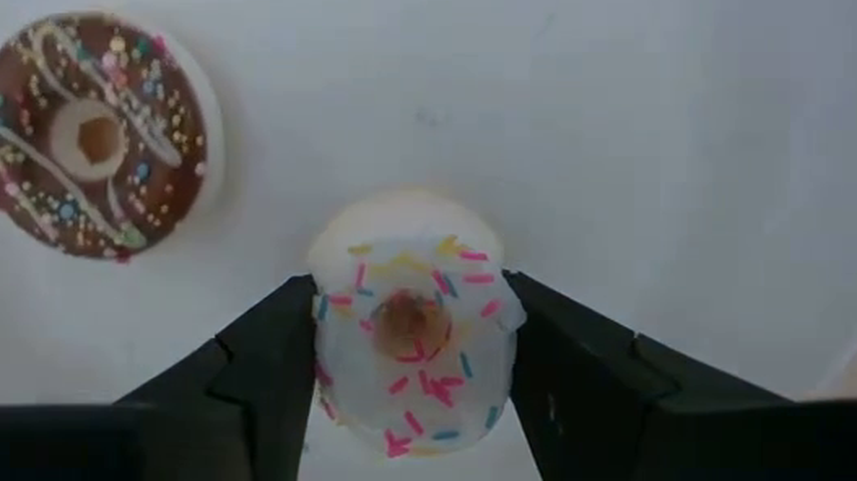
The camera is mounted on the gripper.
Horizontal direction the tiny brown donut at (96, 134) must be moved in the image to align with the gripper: right.
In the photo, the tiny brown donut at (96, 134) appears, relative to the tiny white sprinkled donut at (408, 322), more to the left.
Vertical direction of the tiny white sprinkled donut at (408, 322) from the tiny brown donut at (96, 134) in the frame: down
